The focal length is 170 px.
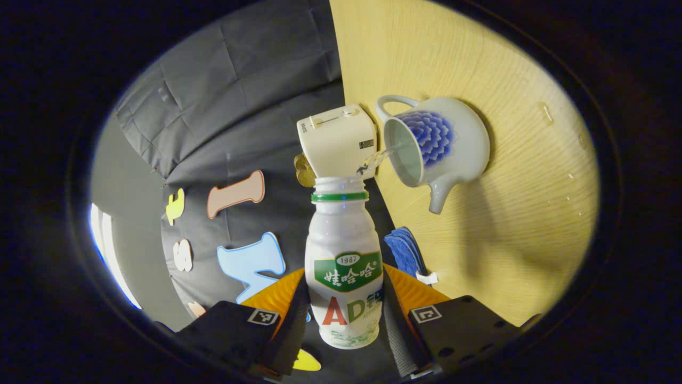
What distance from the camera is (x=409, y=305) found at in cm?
7.3

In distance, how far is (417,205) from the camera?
0.31 meters

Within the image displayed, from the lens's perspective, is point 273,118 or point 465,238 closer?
point 465,238

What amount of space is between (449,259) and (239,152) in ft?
2.74

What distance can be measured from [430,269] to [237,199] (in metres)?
0.69

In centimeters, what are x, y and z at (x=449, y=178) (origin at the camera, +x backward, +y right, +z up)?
(-10.8, 8.0, 1.4)

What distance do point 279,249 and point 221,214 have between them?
309 millimetres

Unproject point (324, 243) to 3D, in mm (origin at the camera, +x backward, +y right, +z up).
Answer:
(-99, -11, -33)

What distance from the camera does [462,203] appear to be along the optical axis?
0.544 ft

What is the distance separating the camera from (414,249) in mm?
363

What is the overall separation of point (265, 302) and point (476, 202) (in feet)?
0.69

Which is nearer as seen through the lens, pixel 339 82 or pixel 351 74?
pixel 351 74

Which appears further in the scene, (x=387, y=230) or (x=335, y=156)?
(x=387, y=230)

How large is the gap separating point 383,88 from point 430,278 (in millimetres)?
435

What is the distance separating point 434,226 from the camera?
0.26 metres

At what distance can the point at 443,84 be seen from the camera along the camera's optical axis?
0.11 metres

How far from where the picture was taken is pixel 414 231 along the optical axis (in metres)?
0.36

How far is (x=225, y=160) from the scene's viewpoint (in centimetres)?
64.3

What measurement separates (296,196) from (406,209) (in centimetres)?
36.5

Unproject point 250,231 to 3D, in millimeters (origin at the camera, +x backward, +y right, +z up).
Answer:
(-526, -324, -147)

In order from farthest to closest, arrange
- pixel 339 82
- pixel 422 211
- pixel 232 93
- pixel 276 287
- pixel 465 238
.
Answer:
pixel 339 82, pixel 232 93, pixel 422 211, pixel 465 238, pixel 276 287

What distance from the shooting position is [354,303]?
0.09 meters

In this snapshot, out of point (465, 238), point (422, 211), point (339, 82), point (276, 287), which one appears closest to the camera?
point (276, 287)
